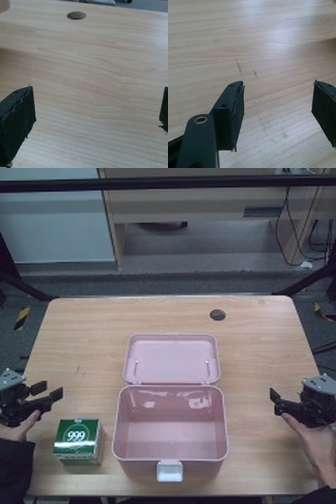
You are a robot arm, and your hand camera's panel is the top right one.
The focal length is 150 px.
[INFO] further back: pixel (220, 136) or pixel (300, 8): Pixel (300, 8).
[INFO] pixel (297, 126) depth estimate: 19 centimeters.
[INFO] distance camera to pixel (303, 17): 36 centimeters.
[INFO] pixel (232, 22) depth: 32 centimeters.
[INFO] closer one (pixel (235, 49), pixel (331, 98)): Pixel (331, 98).
